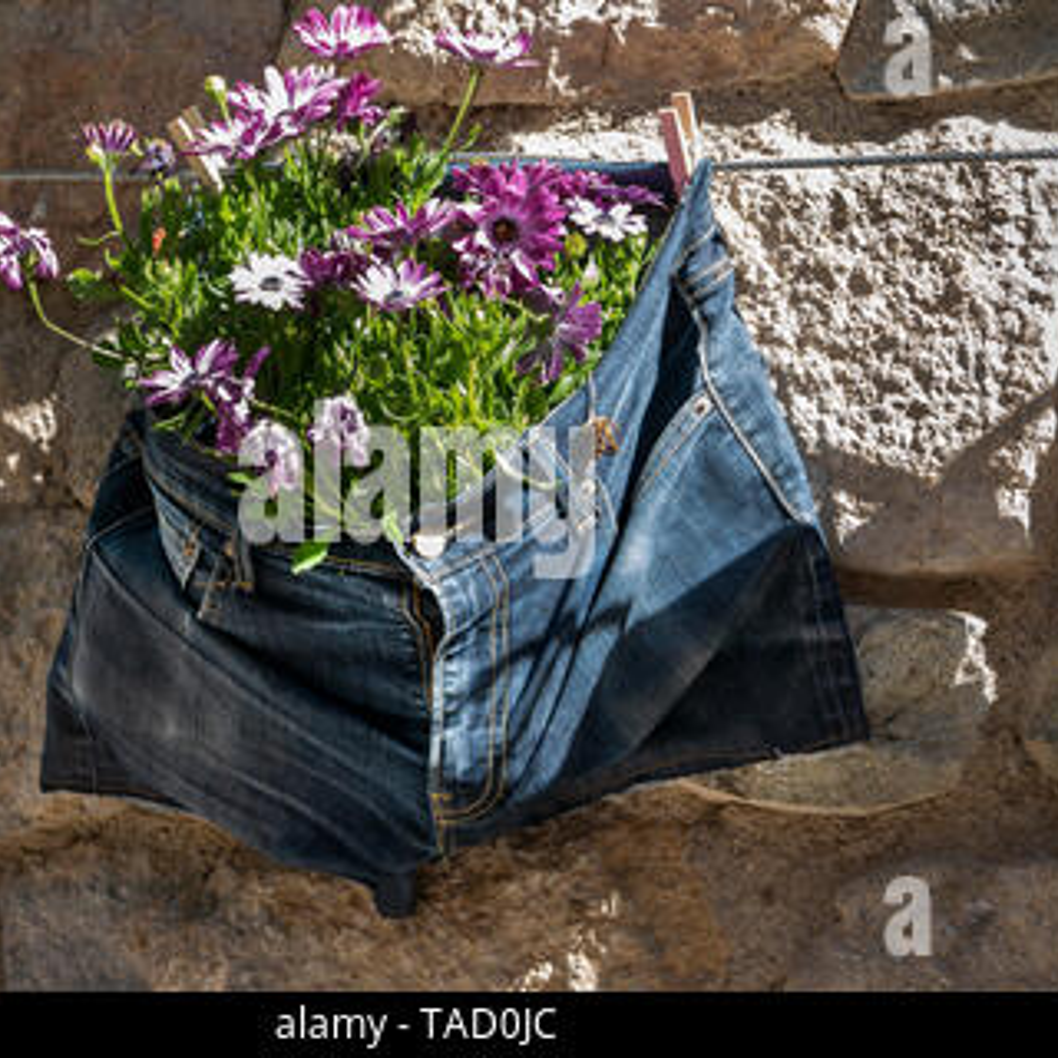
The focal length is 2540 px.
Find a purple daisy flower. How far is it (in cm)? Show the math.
Location: (510, 226)
Edge pixels: (497, 295), (524, 166)
Size in the image = sqrt((524 - 497)**2 + (295 - 166)**2) = 132 px
Physical size ~ 7.2 cm
Distance from the camera = focal length * physical size / size in the image = 2540 * 7.2 / 132 = 138.5 cm
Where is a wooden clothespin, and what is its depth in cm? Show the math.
Location: (679, 140)
Edge pixels: (679, 94), (679, 196)
Size in the image = 196 - 94 = 102 px
Physical size ~ 5.9 cm
Distance from the camera = focal length * physical size / size in the image = 2540 * 5.9 / 102 = 146.9 cm
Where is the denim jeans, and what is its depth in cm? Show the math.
Location: (471, 619)
Edge pixels: (47, 752), (814, 514)
Size in the image = sqrt((814 - 47)**2 + (752 - 514)**2) = 803 px
Physical size ~ 45.8 cm
Distance from the camera = focal length * physical size / size in the image = 2540 * 45.8 / 803 = 144.9 cm
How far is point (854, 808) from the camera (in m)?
1.513
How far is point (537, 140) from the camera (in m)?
1.576
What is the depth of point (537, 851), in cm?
155.5
